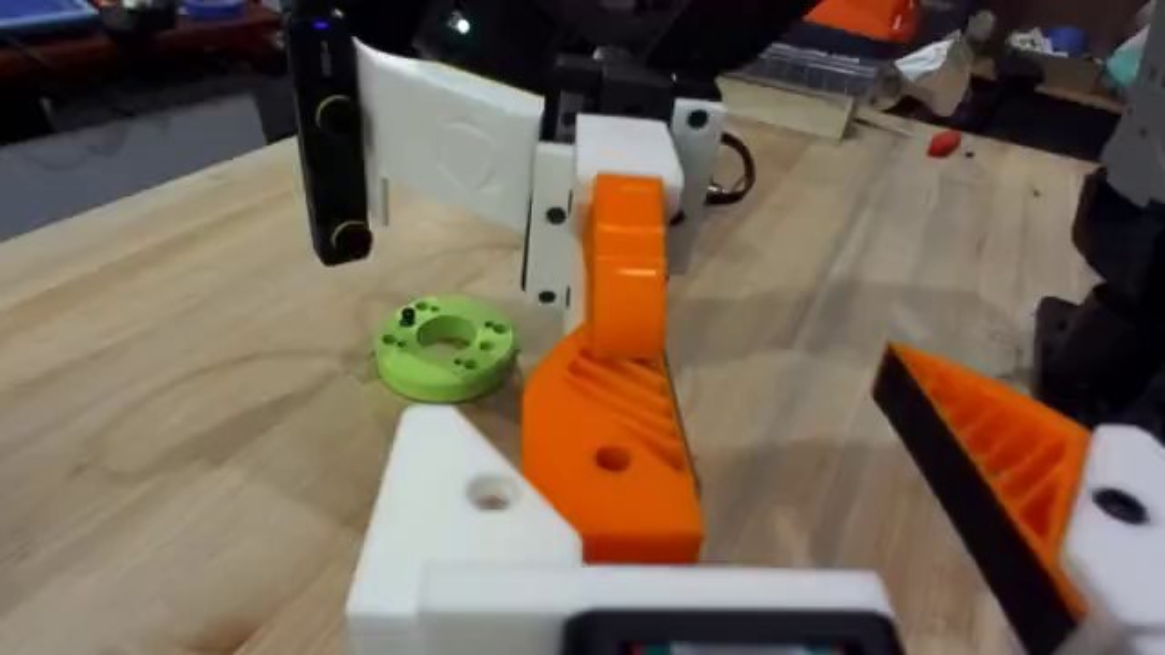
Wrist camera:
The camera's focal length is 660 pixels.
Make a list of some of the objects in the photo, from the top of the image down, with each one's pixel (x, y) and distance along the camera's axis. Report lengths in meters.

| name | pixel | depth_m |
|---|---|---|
| red small object | [943, 144] | 0.782 |
| green plastic ring | [441, 350] | 0.436 |

